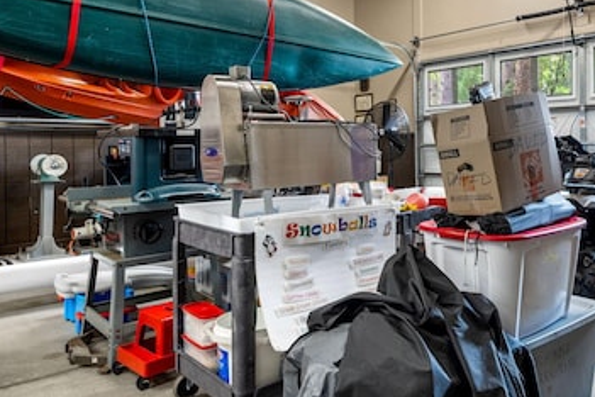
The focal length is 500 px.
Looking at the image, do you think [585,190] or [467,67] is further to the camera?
[467,67]

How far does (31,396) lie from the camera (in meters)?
2.78

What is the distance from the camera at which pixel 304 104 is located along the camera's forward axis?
11.3ft

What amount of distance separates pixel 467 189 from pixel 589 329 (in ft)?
2.62

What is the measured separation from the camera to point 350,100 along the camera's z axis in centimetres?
866

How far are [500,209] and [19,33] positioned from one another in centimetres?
226

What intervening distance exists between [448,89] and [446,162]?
575 cm

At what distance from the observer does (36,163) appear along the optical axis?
17.1 feet

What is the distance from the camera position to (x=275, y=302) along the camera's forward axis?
195 centimetres

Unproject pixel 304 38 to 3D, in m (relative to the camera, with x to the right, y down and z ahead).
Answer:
(0.05, -1.02, 3.18)

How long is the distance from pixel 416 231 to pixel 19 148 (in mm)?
5046

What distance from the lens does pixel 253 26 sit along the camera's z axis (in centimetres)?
297

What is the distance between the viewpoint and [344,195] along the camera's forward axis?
260 cm

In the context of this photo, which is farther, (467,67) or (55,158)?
(467,67)

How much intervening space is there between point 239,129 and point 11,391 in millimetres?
1842

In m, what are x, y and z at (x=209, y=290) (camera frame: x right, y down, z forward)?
(-0.44, 0.48, 2.87)

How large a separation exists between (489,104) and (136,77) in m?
1.92

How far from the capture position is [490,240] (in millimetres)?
1793

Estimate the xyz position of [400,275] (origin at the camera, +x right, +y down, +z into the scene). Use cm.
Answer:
(30, 22, 145)

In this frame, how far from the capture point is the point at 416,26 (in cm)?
756

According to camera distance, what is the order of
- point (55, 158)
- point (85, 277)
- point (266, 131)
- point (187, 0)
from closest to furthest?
point (266, 131) → point (187, 0) → point (85, 277) → point (55, 158)

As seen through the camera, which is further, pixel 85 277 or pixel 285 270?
pixel 85 277

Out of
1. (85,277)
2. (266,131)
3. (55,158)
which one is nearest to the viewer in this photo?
(266,131)
